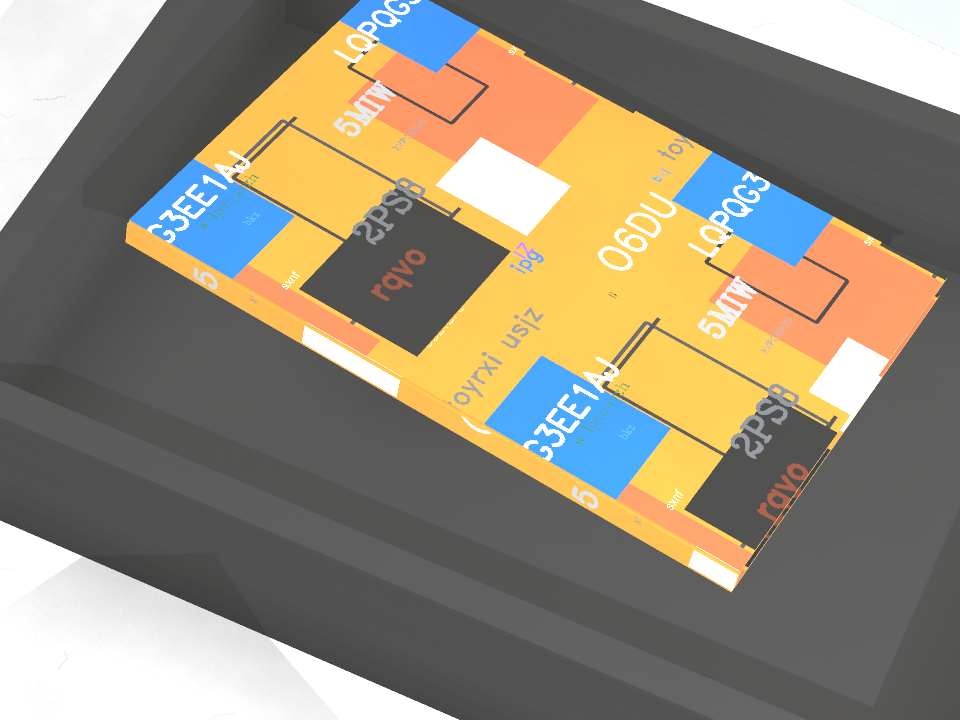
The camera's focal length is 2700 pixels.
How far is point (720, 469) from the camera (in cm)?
87.4
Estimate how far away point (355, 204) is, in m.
0.93
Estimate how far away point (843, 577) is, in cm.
94.1
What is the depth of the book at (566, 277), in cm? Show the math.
True size ~ 23.7 cm
Edge pixels: (257, 98), (840, 435)
Apparent size = sqrt((840 - 257)**2 + (435 - 98)**2) = 673 px
Depth = focal length * true size / apparent size = 2700 * 23.7 / 673 = 95.1 cm
